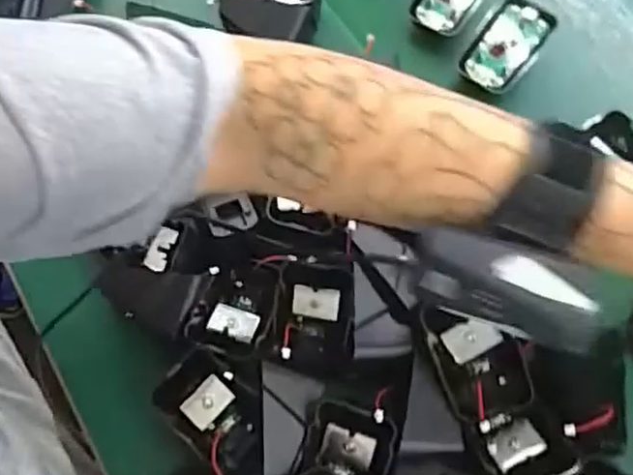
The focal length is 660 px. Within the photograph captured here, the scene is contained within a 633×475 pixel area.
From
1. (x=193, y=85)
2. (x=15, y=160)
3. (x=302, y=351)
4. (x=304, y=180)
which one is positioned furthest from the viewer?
(x=302, y=351)

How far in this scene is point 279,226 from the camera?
0.405 meters

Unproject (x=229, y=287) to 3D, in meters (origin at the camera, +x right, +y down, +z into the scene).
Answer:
(-0.055, 0.032, 0.412)

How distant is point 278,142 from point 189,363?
0.512 feet

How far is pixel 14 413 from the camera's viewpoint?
44.0cm

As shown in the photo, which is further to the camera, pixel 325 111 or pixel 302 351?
pixel 302 351

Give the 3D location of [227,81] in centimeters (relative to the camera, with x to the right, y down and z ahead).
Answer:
(-3.6, -6.3, 26.5)

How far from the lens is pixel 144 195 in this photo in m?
0.264

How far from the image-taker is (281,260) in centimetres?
39.0

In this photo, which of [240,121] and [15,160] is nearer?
[15,160]

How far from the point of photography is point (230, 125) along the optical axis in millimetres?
272

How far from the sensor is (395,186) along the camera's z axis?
0.901ft

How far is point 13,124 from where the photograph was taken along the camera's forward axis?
21.0 centimetres

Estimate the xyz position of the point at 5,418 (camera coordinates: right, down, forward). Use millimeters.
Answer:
(-213, 124, 434)

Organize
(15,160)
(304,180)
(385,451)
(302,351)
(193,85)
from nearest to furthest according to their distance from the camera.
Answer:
(15,160) → (193,85) → (304,180) → (385,451) → (302,351)

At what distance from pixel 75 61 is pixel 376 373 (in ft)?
0.762

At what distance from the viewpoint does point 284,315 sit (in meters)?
0.394

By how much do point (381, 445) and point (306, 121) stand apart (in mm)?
193

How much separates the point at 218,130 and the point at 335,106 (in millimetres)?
49

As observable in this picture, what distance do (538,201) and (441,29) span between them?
270 mm

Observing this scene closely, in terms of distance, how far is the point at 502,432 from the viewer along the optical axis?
379mm

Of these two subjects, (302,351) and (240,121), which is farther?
(302,351)

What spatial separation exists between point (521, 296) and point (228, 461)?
204 mm
